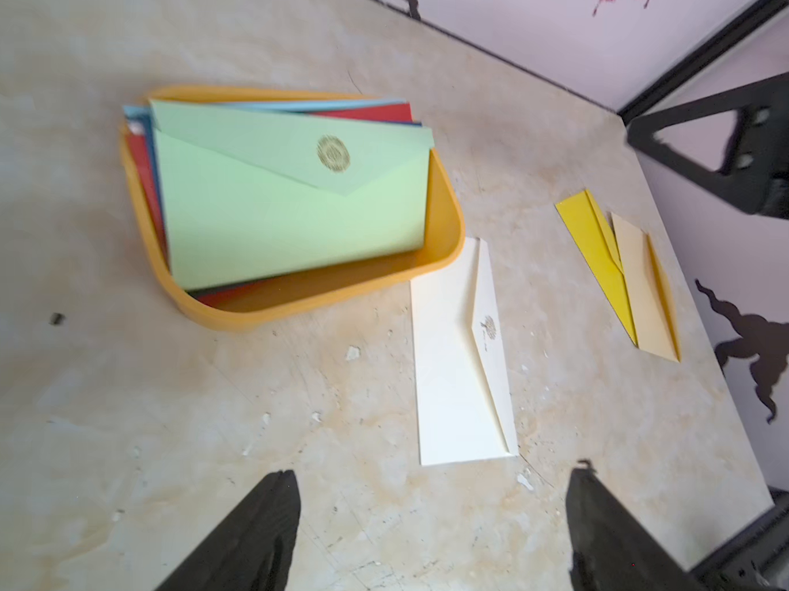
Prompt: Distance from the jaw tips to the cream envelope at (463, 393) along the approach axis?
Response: Approx. 8.6 in

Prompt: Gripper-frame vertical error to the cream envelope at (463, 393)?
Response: 6.8 in down

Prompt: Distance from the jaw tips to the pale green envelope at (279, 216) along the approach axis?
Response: Approx. 7.8 in

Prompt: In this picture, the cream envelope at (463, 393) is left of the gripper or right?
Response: Right

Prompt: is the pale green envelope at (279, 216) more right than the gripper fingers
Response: No

